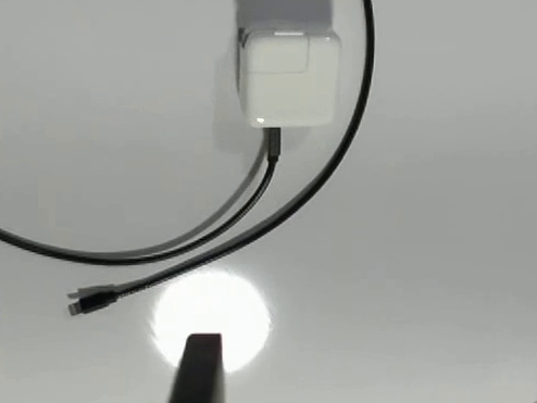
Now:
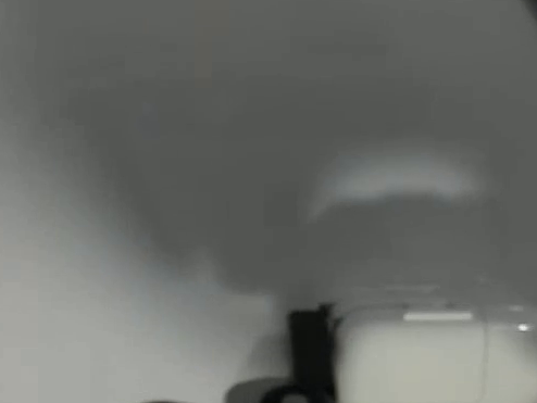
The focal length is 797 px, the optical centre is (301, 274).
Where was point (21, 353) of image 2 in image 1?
[80, 56]
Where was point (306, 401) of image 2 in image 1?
on the gripper
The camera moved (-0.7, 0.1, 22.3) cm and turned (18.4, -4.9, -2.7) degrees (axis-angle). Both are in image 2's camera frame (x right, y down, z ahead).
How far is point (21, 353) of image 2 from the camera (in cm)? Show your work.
In image 1: (80, 56)
Lens distortion: small
Corrected for the turn = (80, 56) rotated by (-18.4, 4.9, 2.7) degrees = (163, 311)
Shift in x = 163 - 21 = 142 px
Pixels from centre = 163 - 301 = -138 px
Depth = (focal length * move right - pixels from centre * move ahead) / shift = (797 * (-0.7) - (-138) * 22.3) / 142 = (-557.9 - (-3077.4)) / 142 = 2519.5 / 142 = 17.7 cm
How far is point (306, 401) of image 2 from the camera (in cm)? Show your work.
In image 1: it moves with the camera, so can't triangulate
Depth ~ 12.5 cm
